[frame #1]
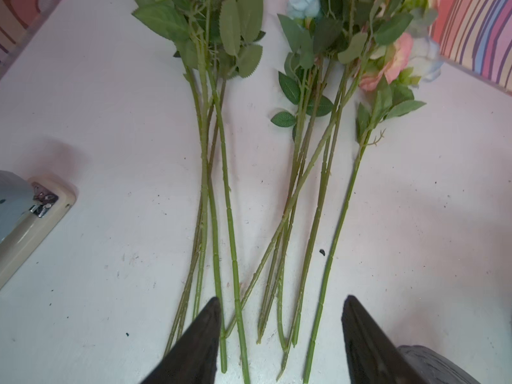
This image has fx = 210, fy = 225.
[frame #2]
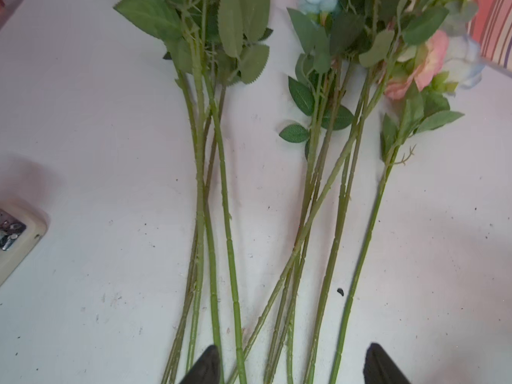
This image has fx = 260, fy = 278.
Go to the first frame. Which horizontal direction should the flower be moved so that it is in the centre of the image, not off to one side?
left
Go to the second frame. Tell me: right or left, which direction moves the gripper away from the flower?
left
